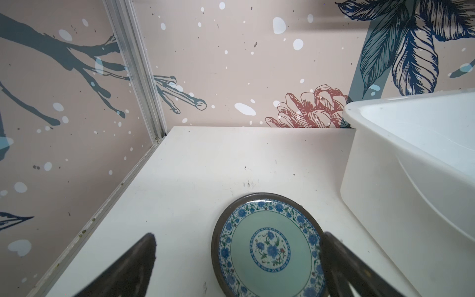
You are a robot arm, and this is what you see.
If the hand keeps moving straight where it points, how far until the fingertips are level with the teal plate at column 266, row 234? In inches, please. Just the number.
3.9
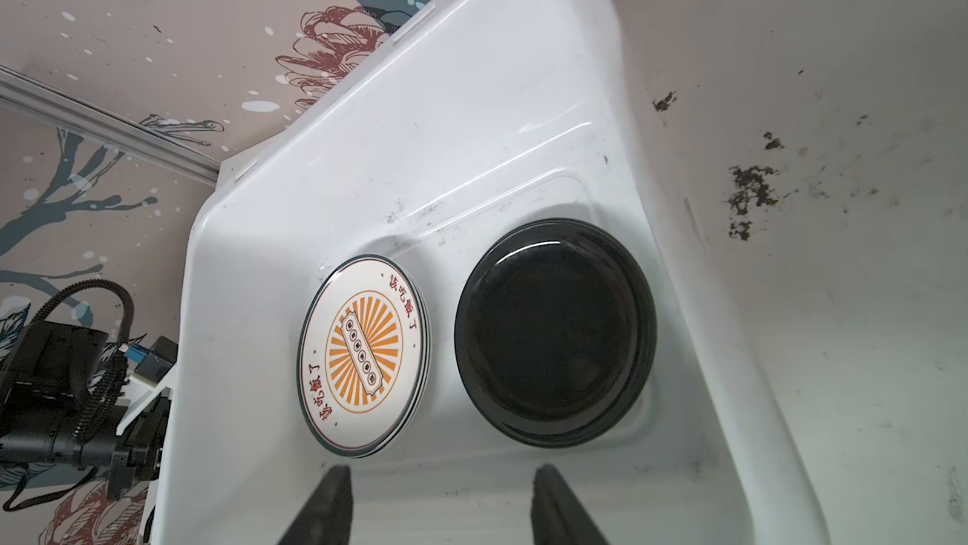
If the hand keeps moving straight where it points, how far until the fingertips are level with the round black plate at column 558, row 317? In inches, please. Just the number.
7.3
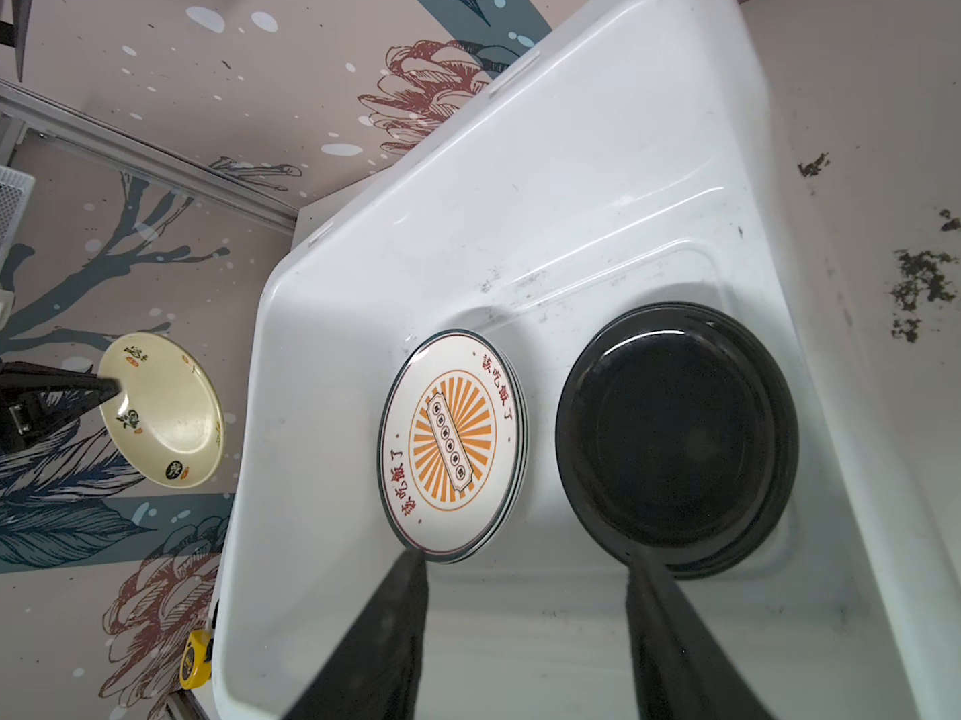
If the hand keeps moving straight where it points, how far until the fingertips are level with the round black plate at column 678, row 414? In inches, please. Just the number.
6.4
